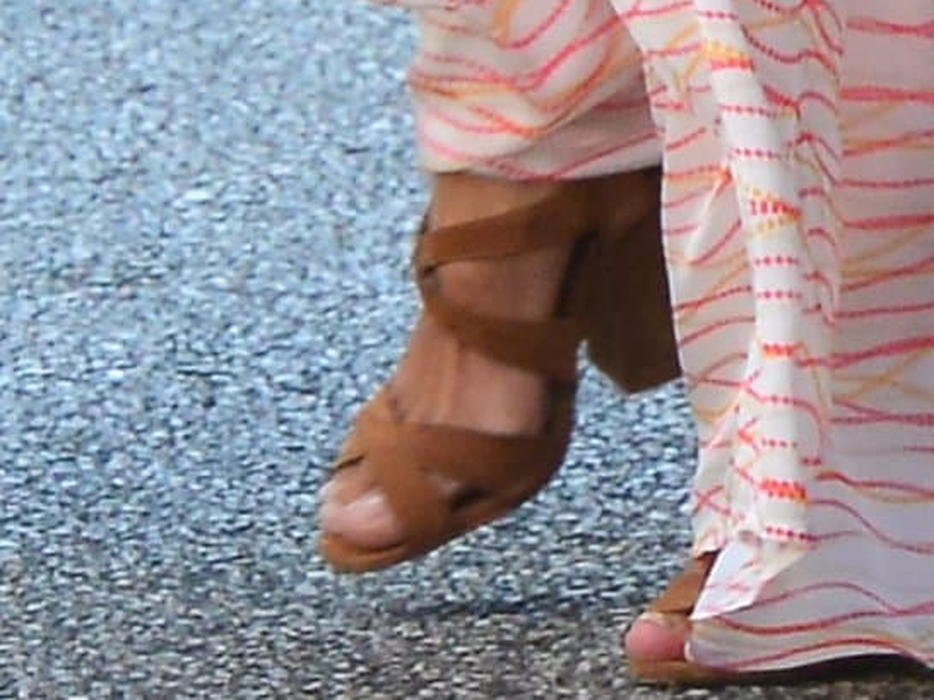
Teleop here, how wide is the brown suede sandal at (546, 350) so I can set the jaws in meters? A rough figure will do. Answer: 0.1 m
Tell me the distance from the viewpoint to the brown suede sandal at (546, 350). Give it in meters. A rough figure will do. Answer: 1.8 m
